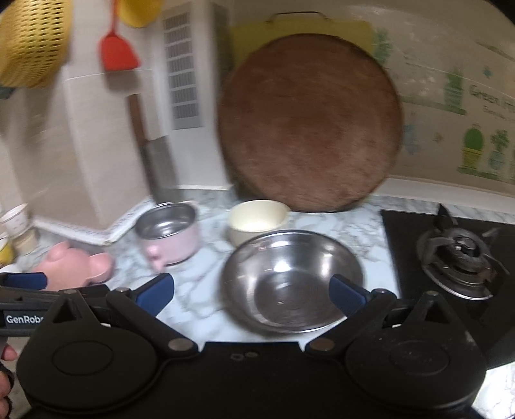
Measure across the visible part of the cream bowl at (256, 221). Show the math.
True size ≈ 12.1 cm
Edges: (227, 229), (286, 205)
Size in pixels = √((286 − 227)² + (229 − 205)²) = 64 px
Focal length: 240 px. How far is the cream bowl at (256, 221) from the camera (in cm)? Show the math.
Distance from the camera = focal length × true size / size in pixels = 240 × 12.1 / 64 = 45.4 cm
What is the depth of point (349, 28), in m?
0.37
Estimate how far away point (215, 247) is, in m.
0.45
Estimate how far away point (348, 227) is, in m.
0.47
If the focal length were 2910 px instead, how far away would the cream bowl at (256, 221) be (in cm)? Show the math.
Distance from the camera = focal length × true size / size in pixels = 2910 × 12.1 / 64 = 550.2 cm
